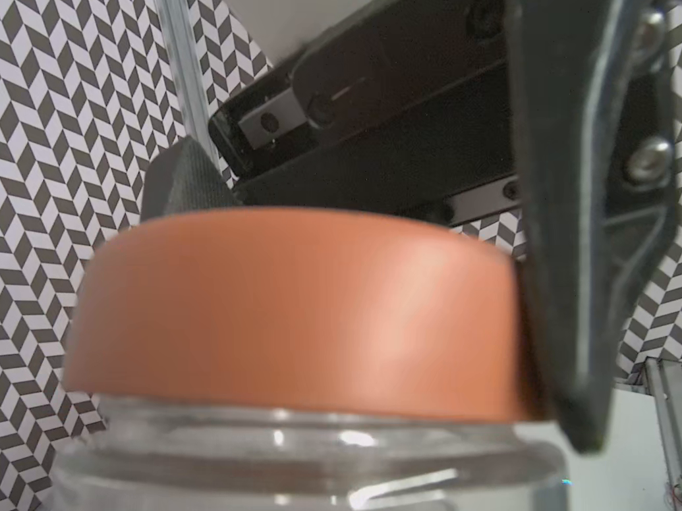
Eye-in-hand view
**Are the camera and the spot at pixel (620, 64) separated by more than 4.7 cm? (yes/no)**
yes

**I want to know how far the spot at pixel (176, 58) is from the spot at pixel (136, 36). Give it in cm.**
6.4

**Compare the depth of the spot at pixel (51, 114) and the spot at pixel (241, 213). Which is farther?**
spot at pixel (51, 114)

**Looking at this photo, what's the depth of the spot at pixel (136, 36), in cm?**
58.9

**Need depth of the spot at pixel (115, 186) from the camera. Give it in cm.**
56.5

